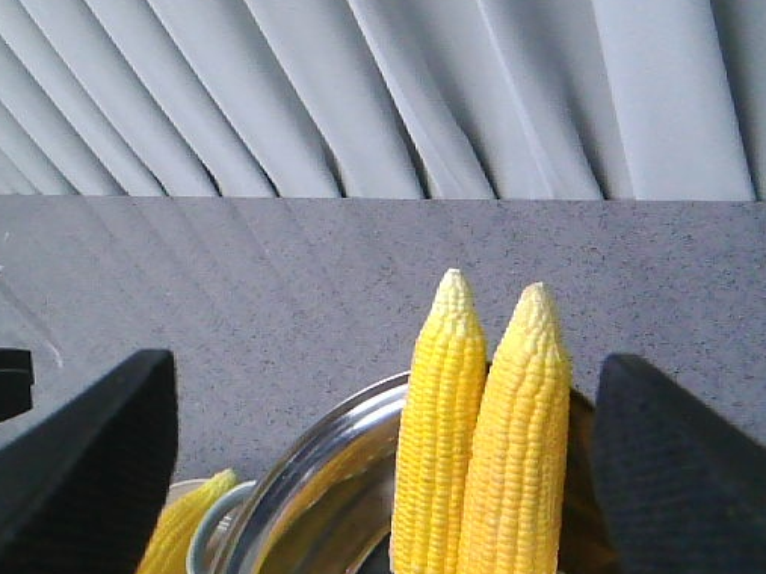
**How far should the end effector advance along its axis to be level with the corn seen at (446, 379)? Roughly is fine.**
9 inches

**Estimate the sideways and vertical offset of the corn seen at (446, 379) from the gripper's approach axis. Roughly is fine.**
1 inch right and 6 inches down

